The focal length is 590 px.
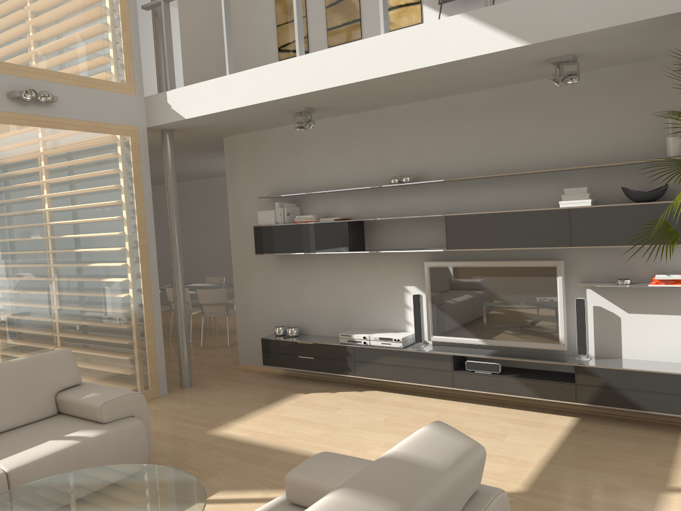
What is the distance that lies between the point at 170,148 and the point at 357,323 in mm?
2624

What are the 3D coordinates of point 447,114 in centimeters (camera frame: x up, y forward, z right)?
(125, 524, 95)

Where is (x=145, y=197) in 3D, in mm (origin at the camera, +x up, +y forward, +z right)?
(572, 5862, -1933)

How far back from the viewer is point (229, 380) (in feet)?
21.0

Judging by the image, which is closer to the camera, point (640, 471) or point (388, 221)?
point (640, 471)

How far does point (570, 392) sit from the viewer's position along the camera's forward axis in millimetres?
4545

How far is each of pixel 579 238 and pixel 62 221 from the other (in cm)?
428

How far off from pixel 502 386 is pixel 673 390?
1.24m

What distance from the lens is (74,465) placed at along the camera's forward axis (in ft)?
11.6

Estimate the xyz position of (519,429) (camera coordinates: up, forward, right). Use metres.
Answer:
(-1.32, 4.48, 1.36)

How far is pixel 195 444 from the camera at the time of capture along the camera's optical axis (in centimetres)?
458

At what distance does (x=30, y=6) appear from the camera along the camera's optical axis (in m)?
4.94

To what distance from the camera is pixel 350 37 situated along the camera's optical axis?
5.73 metres

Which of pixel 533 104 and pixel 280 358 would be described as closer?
pixel 533 104

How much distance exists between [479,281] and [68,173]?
12.2ft

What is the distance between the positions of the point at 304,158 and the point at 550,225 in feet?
8.88

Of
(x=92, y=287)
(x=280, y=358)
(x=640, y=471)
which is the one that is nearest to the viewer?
(x=640, y=471)

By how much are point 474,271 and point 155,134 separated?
12.0 feet

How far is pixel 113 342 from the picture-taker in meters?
5.54

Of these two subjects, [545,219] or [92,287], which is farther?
[92,287]

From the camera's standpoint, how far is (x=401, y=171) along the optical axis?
18.2ft

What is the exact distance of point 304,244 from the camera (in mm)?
5890

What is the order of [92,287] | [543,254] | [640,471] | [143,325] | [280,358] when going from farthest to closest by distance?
[280,358] > [143,325] > [92,287] > [543,254] > [640,471]
